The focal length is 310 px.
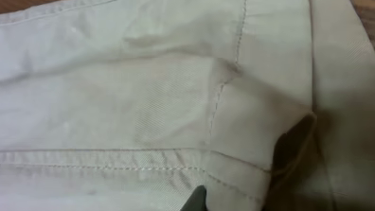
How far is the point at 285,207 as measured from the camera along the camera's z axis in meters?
0.105

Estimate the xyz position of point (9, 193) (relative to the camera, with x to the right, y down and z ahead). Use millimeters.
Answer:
(-96, 48, 181)

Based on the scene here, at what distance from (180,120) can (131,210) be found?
0.143 ft

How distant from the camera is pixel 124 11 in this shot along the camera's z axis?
164 mm

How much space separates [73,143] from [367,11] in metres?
0.145

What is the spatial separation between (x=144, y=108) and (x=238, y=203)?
7.5 cm

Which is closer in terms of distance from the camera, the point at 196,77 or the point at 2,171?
the point at 196,77

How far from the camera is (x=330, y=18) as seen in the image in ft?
0.350

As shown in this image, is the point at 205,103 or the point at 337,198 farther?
the point at 205,103

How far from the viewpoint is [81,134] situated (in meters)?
0.161

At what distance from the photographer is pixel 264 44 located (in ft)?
0.386

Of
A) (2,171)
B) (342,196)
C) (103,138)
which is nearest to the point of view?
(342,196)

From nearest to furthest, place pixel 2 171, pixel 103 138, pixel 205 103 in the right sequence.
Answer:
pixel 205 103 → pixel 103 138 → pixel 2 171

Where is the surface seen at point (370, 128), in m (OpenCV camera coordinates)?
(0.060, 0.008, 0.094)

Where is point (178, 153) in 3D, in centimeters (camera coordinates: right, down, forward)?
(-0.3, 2.0, 12.8)

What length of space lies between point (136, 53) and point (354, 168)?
109mm

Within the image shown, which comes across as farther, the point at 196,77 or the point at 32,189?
the point at 32,189

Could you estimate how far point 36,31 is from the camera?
0.198m

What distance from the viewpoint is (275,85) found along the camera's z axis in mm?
112

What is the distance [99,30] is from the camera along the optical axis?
170 millimetres

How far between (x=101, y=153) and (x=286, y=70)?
94 millimetres

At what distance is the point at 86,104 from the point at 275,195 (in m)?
0.104

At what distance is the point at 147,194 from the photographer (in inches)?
5.19
